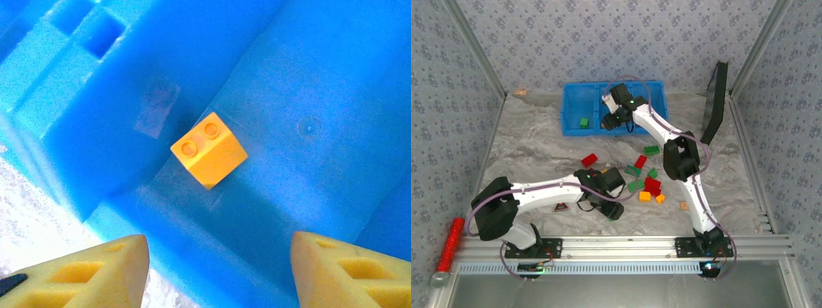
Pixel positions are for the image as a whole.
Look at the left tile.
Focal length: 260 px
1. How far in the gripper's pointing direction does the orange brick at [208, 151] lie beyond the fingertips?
2.2 inches
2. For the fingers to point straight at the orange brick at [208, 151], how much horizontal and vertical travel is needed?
0.2 inches to the left / 0.4 inches up
